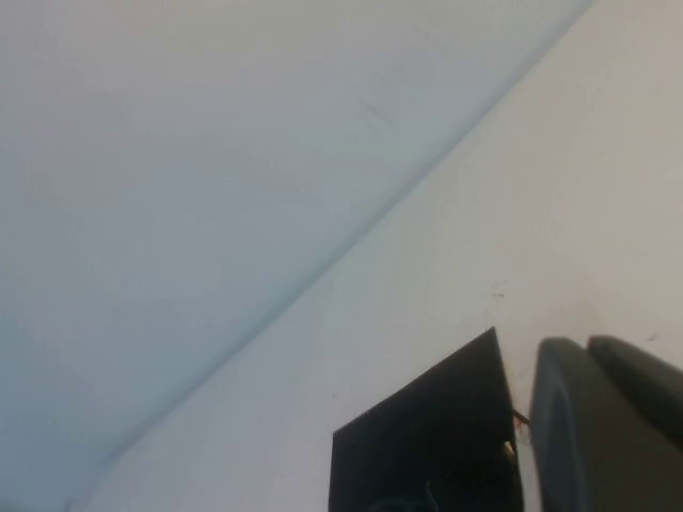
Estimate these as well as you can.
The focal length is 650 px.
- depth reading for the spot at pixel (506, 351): 47.7 cm
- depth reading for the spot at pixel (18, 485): 101.0 cm
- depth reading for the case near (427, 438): 44.7 cm
